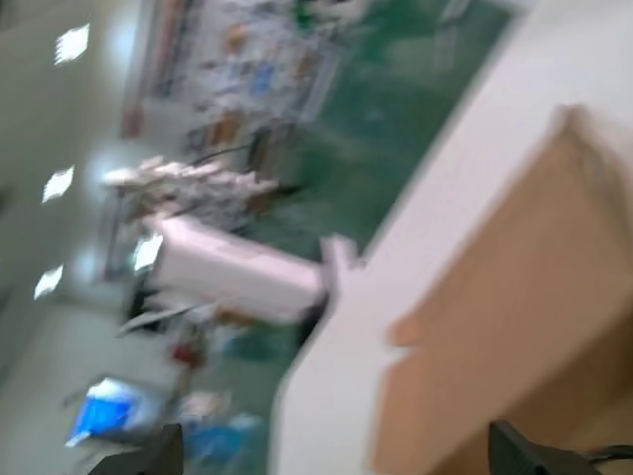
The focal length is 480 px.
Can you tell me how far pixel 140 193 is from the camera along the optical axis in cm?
264.0

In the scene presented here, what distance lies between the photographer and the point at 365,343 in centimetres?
64.8

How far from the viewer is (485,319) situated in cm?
38.0

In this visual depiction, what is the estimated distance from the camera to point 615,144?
1.123ft

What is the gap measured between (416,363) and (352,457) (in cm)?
18.6

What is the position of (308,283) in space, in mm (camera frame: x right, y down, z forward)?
(-37, 219, 2262)

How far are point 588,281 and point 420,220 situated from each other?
34.2 centimetres

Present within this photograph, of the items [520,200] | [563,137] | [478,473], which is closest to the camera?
[478,473]

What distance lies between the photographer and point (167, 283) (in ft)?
7.676

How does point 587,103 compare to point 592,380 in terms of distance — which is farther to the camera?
point 587,103

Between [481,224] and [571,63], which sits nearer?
[571,63]

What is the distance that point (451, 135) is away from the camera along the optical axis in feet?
1.974

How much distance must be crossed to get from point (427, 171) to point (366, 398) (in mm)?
307

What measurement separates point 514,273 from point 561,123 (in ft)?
0.449

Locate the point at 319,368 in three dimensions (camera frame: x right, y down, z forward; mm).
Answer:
(5, 219, 791)

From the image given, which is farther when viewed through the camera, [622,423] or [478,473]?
[478,473]

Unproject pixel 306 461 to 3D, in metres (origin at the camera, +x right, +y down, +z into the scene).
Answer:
(-0.015, 0.334, 0.700)

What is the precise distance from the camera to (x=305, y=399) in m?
0.801

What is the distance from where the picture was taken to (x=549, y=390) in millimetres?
277

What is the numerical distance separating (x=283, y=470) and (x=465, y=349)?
1.727 ft

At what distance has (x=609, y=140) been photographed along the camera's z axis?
0.350 m

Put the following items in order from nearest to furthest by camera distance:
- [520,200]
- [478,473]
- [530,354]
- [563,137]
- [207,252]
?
[530,354]
[478,473]
[563,137]
[520,200]
[207,252]

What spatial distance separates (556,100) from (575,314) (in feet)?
0.774
